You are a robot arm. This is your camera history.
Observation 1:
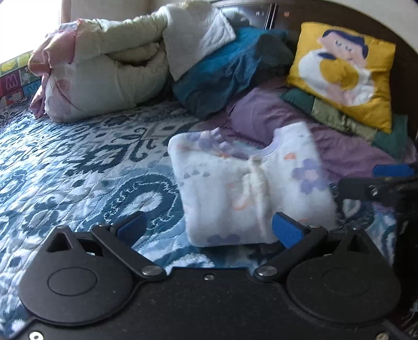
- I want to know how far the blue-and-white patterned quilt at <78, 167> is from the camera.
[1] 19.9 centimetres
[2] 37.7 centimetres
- 2
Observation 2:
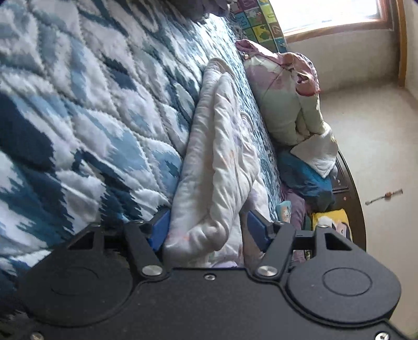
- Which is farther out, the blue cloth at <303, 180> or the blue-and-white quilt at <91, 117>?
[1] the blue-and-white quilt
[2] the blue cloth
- 2
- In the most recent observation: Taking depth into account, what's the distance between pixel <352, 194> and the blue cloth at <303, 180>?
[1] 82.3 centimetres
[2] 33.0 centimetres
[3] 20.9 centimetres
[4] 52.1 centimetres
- 4
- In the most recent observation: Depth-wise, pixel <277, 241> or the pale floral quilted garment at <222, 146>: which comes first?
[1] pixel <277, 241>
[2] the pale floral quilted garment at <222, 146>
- 1
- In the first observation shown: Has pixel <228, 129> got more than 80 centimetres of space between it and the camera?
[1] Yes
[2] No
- 2
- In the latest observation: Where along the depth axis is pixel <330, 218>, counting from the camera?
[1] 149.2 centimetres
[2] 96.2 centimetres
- 2
